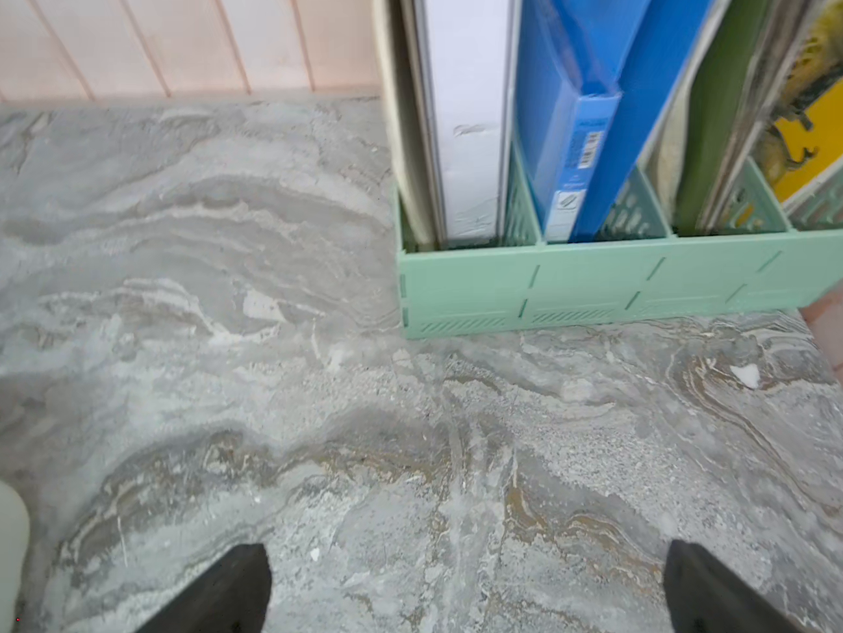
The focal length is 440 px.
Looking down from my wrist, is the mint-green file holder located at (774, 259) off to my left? no
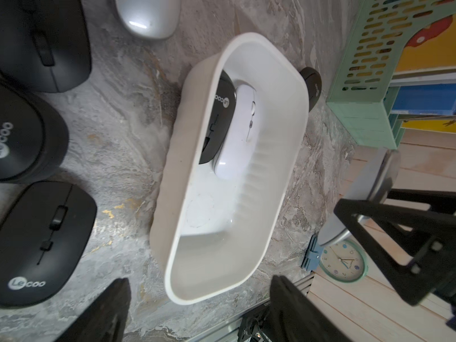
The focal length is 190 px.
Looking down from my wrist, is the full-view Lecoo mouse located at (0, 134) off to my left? yes
